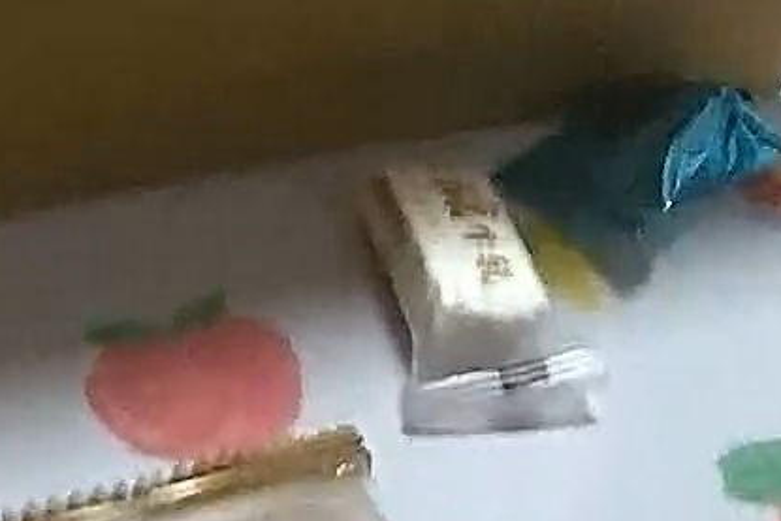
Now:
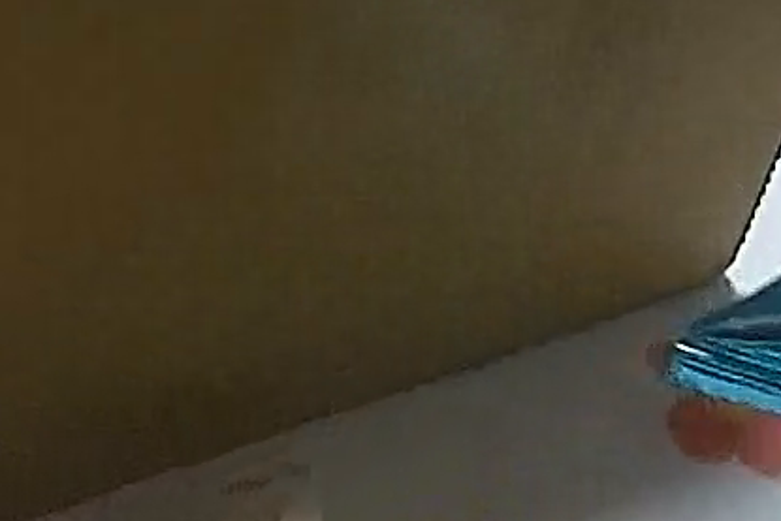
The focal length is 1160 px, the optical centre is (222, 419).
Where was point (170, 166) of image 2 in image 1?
out of view
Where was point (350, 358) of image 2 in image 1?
[501, 78]
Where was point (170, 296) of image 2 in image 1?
out of view
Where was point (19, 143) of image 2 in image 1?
out of view
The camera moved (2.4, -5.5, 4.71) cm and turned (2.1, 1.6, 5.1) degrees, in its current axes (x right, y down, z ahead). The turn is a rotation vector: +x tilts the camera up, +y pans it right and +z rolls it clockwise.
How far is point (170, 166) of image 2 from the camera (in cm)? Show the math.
Match in image 1: out of view, so can't triangulate
Depth ≈ 13.0 cm
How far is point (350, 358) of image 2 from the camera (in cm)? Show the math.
Match in image 1: (501, 78)
Lens distortion: too large to triangulate
Depth ≈ 17.6 cm
